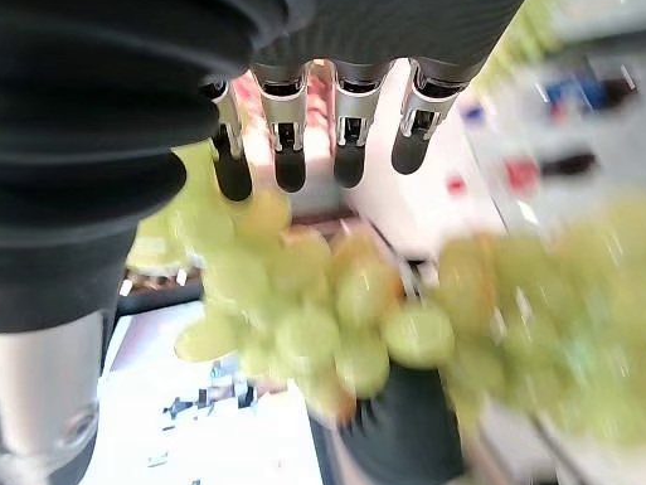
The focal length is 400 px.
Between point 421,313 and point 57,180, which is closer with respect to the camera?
point 57,180

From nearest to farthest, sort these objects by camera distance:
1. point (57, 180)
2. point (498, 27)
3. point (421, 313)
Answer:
point (57, 180)
point (498, 27)
point (421, 313)

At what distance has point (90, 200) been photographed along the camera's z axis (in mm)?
57

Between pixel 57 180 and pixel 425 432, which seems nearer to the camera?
pixel 57 180

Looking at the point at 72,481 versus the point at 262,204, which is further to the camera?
the point at 262,204

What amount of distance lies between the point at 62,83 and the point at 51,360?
0.047 meters

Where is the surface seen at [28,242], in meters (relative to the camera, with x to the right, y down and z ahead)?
(-0.040, 0.000, 0.053)

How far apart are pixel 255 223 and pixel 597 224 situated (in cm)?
12.1

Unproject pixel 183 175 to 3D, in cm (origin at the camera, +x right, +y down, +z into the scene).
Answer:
(-2.6, -1.2, 7.5)

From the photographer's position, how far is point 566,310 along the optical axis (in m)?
0.147

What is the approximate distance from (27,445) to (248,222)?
0.095 meters

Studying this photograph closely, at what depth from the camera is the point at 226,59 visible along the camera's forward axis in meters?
0.073

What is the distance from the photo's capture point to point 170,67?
0.063m

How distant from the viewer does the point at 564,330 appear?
14.8 centimetres

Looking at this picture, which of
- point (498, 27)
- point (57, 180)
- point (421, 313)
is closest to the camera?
point (57, 180)

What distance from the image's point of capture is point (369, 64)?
0.103 meters

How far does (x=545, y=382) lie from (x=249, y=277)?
0.123m

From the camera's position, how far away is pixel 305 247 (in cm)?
15.7

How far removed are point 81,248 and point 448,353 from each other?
0.132m

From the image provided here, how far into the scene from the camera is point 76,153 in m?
0.053

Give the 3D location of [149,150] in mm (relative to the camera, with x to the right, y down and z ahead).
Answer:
(-28, -15, 65)

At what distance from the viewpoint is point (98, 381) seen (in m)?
0.098

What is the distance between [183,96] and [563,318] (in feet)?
0.486
